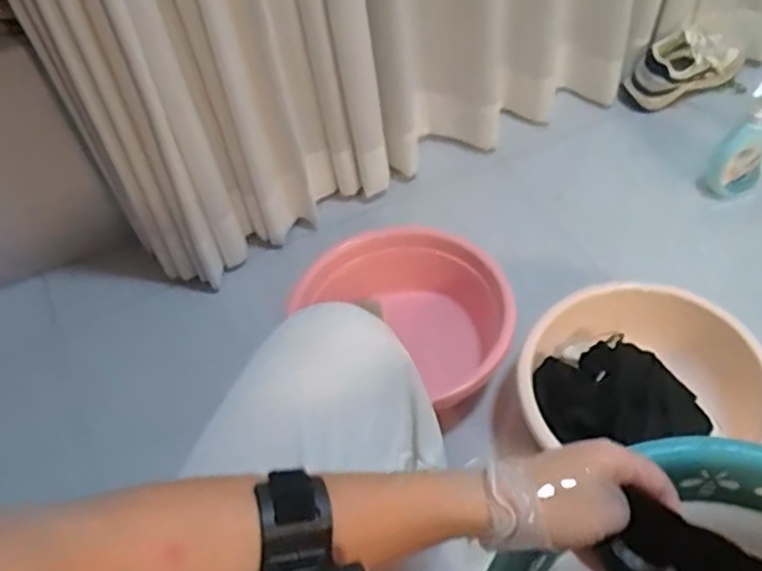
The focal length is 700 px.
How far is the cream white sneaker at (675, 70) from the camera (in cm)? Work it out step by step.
Edges: (623, 94), (739, 49)
Physical size across the line of sight ≈ 24.9 cm
Size in the image = sqrt((739 - 623)^2 + (94 - 49)^2) = 124 px
Distance from the camera = focal length * physical size / size in the image = 700 * 24.9 / 124 = 140.6 cm
